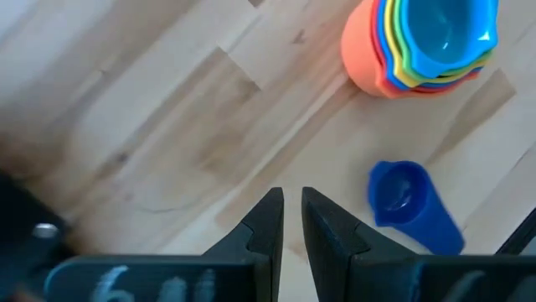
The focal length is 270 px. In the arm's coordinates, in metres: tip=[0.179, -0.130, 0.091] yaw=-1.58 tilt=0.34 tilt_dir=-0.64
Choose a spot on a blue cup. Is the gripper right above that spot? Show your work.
Blue cup: at (404, 201)
Going straight down, the gripper lands at: (255, 168)
Gap right in the picture ≈ 0.125 m
Gap up in the picture ≈ -0.031 m
Picture right, in the arm's axes = (cos(yaw), sin(yaw)) = (cos(-1.58), sin(-1.58)) = (-0.009, -1.000)
Picture up, in the arm's axes = (-sin(yaw), cos(yaw)) = (1.000, -0.009)
Move = gap right × picture right + gap up × picture up = 0.125 × (-0.009, -1.000) + (-0.031) × (1.000, -0.009) = (-0.032, -0.125) m
New position = tip + move = (0.179, -0.130) + (-0.032, -0.125) = (0.147, -0.255) m
Length of the move = √((-0.032)² + (-0.125)²) = 0.129 m
Lined up (within 0.02 m)? 0.129 ≥ 0.02, so no
